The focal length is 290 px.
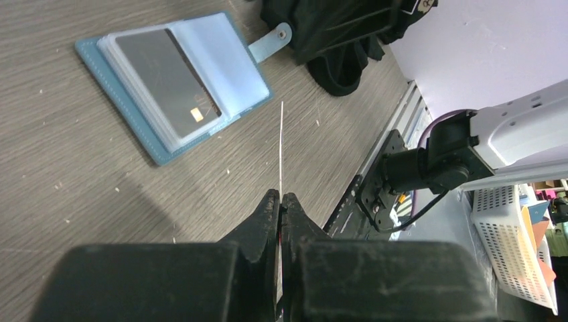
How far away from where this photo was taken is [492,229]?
2.255 feet

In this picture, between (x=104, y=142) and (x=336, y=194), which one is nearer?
(x=104, y=142)

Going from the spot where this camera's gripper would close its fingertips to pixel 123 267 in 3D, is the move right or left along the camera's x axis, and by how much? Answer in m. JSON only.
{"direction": "left", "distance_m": 0.016}

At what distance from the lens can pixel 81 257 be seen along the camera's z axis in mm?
33

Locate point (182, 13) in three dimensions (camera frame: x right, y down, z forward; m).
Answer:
(-0.096, -0.141, 0.273)

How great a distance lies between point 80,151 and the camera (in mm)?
193

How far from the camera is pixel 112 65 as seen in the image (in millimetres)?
208

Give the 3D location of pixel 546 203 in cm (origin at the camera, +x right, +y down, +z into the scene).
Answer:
(71.2, 11.0, 77.7)

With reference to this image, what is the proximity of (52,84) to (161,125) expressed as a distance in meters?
0.071

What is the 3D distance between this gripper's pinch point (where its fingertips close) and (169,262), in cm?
11.7

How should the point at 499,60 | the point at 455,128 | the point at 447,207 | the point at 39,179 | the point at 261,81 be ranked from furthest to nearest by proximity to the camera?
the point at 447,207 > the point at 499,60 > the point at 455,128 > the point at 261,81 > the point at 39,179

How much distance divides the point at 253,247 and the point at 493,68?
0.690 m

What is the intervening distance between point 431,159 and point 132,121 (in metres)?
0.356

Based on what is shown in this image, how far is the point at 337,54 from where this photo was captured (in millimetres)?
403

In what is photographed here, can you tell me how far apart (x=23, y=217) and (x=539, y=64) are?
758 millimetres

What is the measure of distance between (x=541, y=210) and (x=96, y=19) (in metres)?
1.036

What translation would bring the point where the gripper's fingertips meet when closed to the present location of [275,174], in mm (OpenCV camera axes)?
(-6, -6, 162)

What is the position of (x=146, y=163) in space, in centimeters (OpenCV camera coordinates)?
(-10.6, 0.0, 22.2)

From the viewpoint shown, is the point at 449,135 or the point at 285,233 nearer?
the point at 285,233

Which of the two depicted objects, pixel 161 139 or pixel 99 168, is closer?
pixel 99 168

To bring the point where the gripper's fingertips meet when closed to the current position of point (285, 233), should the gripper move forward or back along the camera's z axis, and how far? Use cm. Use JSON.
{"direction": "back", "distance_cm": 6.0}

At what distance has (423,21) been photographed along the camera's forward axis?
582 millimetres

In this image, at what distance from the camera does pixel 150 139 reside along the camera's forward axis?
0.218 metres

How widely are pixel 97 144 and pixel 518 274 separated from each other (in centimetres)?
91.2

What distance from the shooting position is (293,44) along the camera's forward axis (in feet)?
1.047

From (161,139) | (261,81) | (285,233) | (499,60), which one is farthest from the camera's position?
(499,60)

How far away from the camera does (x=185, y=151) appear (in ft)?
0.784
